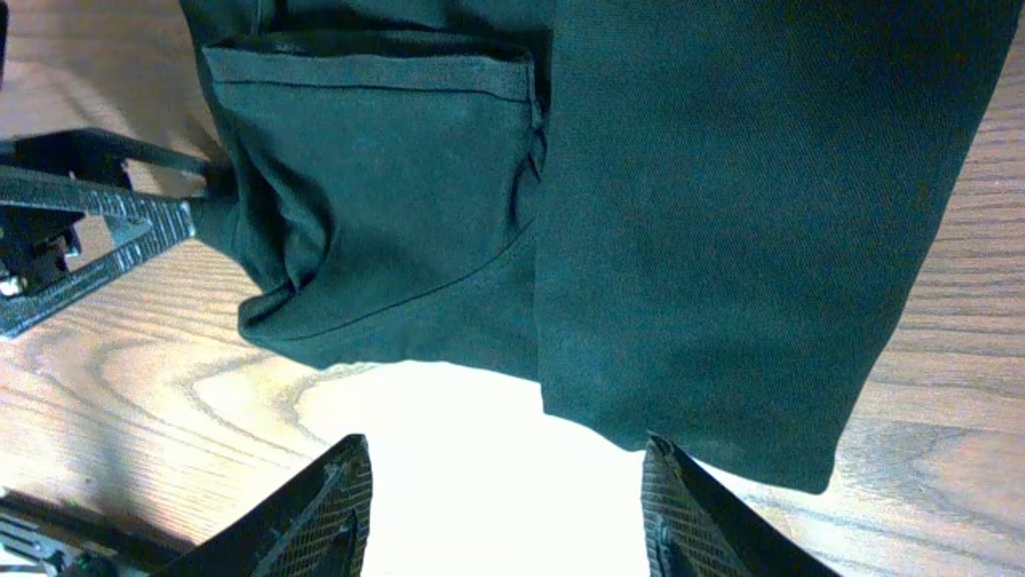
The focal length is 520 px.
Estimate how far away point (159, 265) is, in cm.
34.9
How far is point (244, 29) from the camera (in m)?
0.259
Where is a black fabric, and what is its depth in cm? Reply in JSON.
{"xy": [596, 197], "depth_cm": 18.7}
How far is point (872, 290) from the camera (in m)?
0.171
